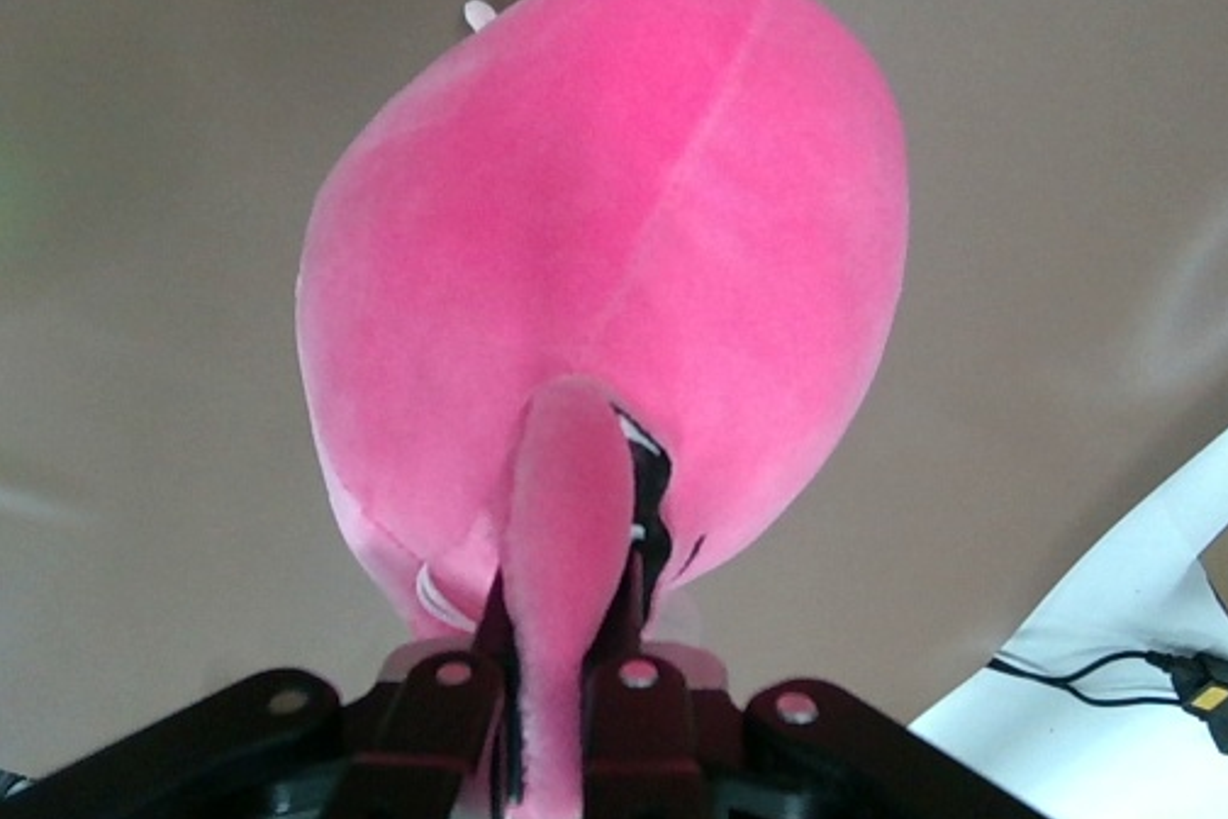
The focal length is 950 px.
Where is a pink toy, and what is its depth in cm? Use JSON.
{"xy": [629, 203], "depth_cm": 18.8}
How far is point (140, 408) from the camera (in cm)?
80.0
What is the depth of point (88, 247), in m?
0.712
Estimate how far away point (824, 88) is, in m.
0.225
